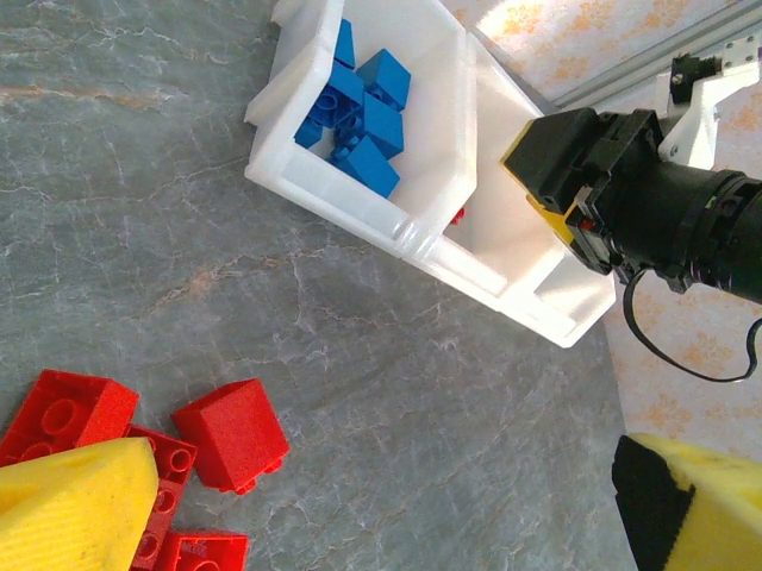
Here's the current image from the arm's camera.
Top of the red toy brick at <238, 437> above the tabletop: 0.03 m.
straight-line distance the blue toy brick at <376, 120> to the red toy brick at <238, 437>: 0.23 m.
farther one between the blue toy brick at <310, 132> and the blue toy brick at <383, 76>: The blue toy brick at <383, 76>.
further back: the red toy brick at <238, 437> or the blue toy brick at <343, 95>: The blue toy brick.
